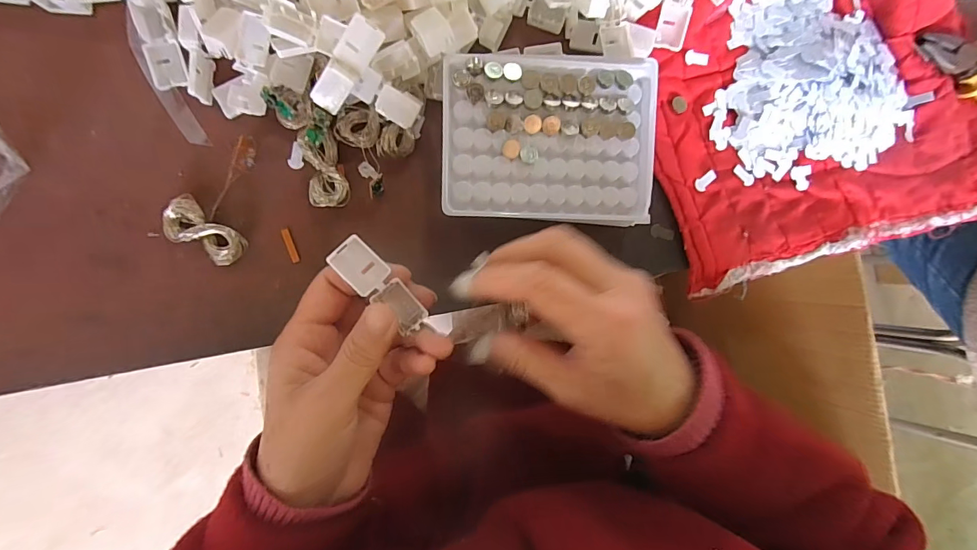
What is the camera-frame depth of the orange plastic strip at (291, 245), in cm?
27.4
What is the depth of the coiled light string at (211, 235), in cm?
26.4
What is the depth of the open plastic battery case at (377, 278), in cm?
21.9
